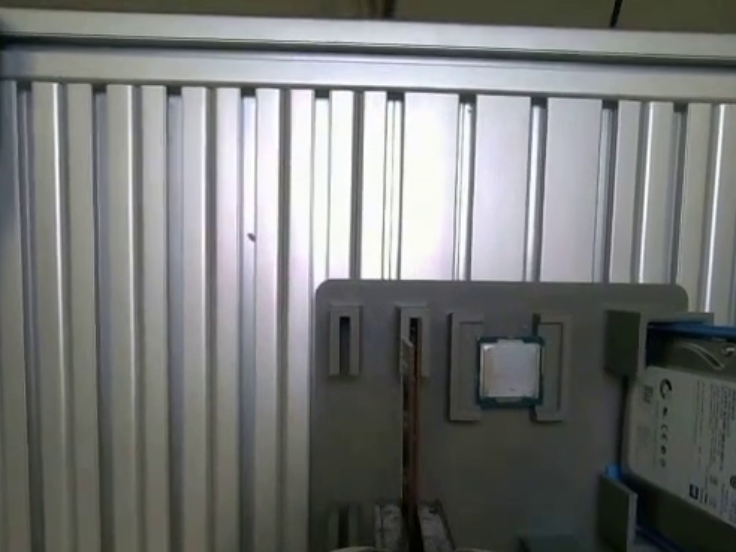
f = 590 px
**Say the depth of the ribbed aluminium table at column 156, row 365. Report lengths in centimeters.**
32.9 cm

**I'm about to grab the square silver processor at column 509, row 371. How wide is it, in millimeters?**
33 mm

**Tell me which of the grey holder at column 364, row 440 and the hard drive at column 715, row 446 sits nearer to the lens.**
The hard drive

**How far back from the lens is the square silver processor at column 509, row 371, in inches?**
12.4 in

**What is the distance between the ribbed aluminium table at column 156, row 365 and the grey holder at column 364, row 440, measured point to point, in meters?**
0.123 m

